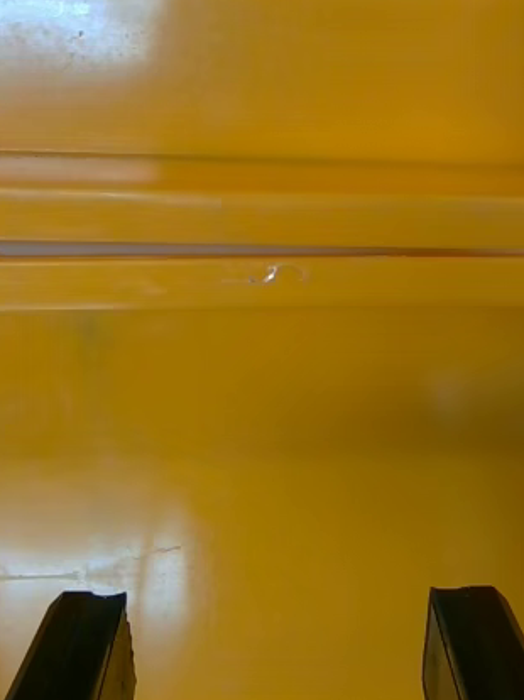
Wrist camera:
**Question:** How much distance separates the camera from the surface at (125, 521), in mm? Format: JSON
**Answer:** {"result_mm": 287}

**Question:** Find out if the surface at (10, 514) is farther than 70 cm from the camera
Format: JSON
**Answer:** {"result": false}

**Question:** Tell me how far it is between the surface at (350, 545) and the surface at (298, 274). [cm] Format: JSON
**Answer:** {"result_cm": 15.4}

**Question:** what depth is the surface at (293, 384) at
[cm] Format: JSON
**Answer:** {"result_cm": 26.8}

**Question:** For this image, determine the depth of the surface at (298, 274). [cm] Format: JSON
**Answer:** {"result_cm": 18.6}

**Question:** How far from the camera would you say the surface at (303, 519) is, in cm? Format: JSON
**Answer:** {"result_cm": 28.9}

